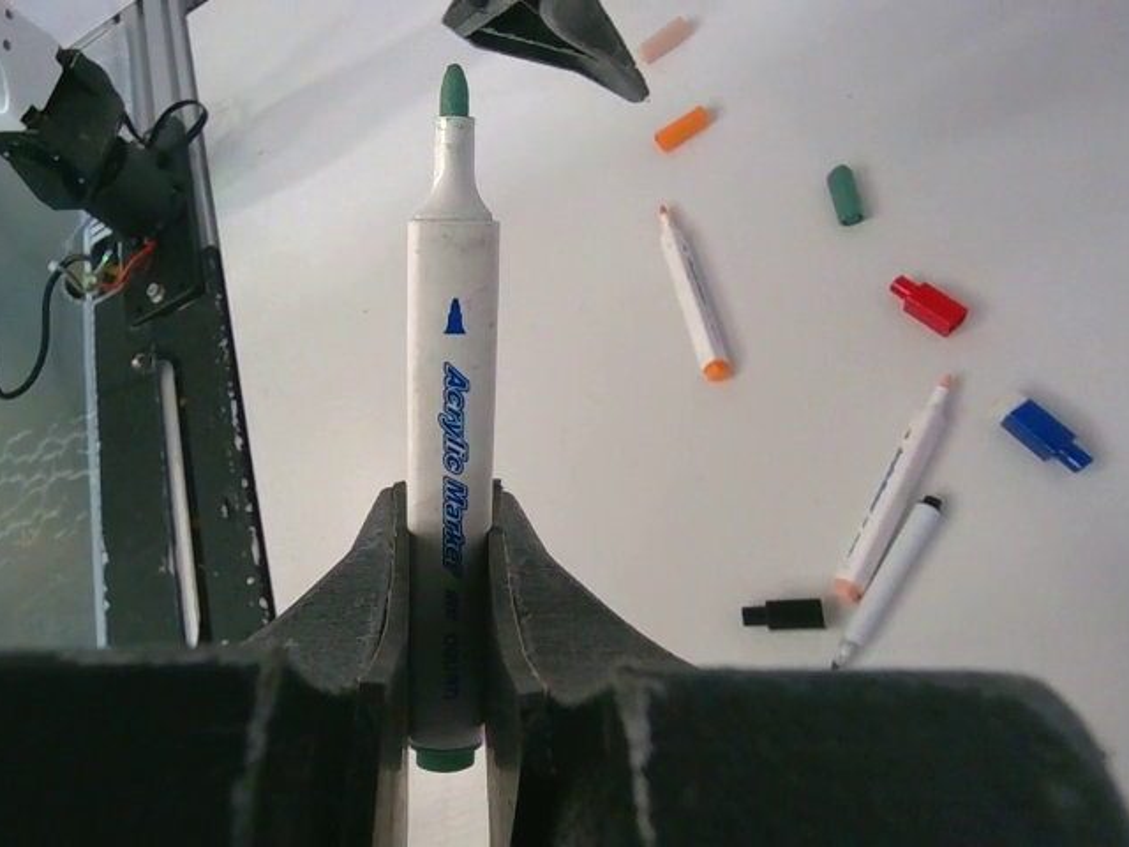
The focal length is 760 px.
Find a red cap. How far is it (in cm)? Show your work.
Position in the image: (930, 304)
Edges: (892, 283), (958, 324)
Apparent size = √((958 - 892)² + (324 - 283)²) = 78 px
Real size ≈ 3.4 cm
Distance from the camera = focal length · real size / apparent size = 760 · 3.4 / 78 = 33.1 cm
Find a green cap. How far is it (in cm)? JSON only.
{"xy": [426, 757], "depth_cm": 11.8}
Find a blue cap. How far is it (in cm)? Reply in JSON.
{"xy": [1029, 422], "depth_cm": 31.4}
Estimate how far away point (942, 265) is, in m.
0.36
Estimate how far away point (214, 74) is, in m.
0.67
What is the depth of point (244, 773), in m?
0.04
